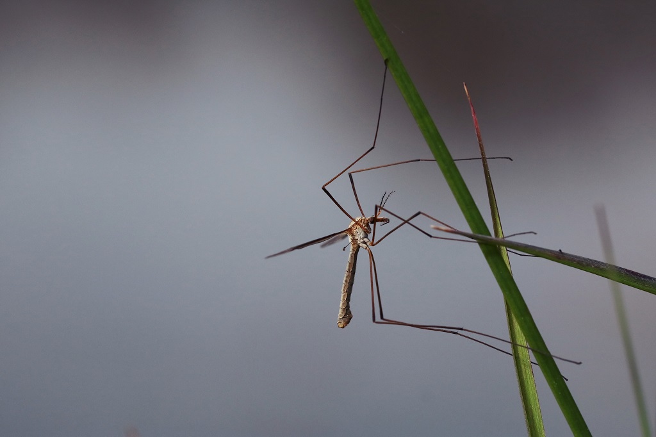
(1) The green grass blade located at 513,325 is how far from the camera?
1: 13 inches 2: 9 inches 3: 6 inches 4: 4 inches
Solution: 4
